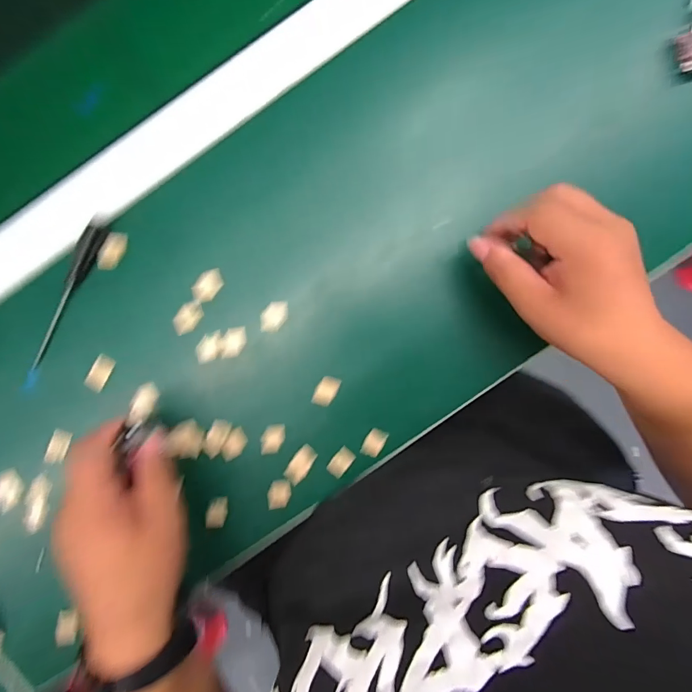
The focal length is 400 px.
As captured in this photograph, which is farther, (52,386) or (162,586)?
(52,386)

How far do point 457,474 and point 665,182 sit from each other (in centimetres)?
33.0

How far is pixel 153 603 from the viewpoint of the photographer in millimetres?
267

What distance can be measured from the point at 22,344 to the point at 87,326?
50mm

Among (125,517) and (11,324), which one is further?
(11,324)

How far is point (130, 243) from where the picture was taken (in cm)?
33.3

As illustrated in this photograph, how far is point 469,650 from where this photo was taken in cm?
20.3

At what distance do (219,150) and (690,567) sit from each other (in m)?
0.427

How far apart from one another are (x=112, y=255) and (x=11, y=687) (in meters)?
0.395

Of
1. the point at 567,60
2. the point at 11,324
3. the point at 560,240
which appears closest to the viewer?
the point at 560,240

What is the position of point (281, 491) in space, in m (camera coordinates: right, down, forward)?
(-0.057, 0.128, 0.355)

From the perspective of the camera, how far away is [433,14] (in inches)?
14.33

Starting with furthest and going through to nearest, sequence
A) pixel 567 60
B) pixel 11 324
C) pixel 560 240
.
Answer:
pixel 567 60 → pixel 11 324 → pixel 560 240

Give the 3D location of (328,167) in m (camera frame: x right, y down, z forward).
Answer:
(-0.019, -0.185, 0.417)

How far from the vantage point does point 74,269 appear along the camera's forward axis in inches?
12.58

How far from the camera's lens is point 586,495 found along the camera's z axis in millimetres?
252

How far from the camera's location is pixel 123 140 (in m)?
0.324

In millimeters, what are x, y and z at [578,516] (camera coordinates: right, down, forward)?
(137, 101, 238)

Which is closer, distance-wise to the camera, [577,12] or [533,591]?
[533,591]

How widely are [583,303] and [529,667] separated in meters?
0.200

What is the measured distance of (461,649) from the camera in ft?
0.675

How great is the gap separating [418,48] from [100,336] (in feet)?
1.282

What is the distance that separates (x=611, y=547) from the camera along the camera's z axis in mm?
214
